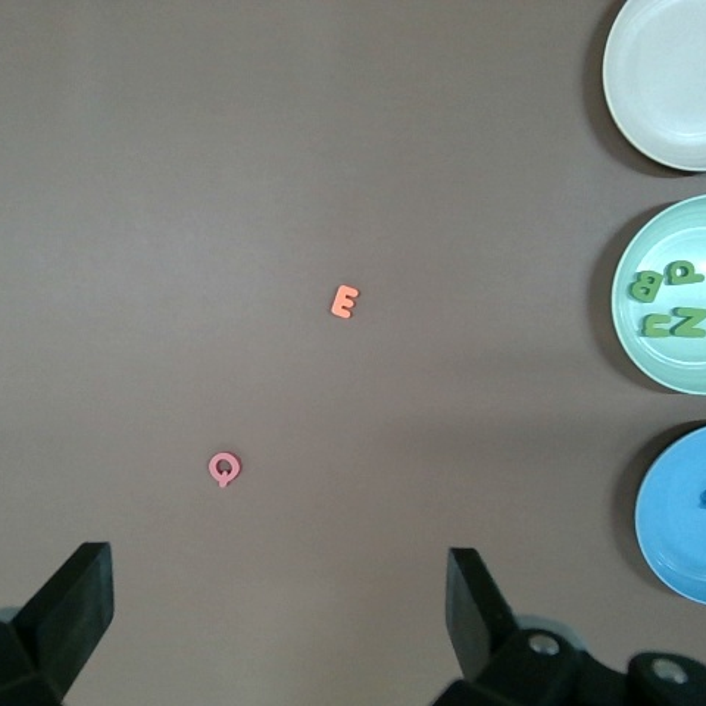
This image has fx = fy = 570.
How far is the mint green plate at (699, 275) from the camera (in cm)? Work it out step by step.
Physical size ≈ 19.4 cm
Opposite edges: (697, 197), (697, 393)
Apparent size = 393 - 197 = 196 px
Depth = focal length × physical size / apparent size = 570 × 19.4 / 196 = 56.4 cm
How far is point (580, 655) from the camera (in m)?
0.103
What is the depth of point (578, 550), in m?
0.617
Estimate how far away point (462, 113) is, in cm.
57.6
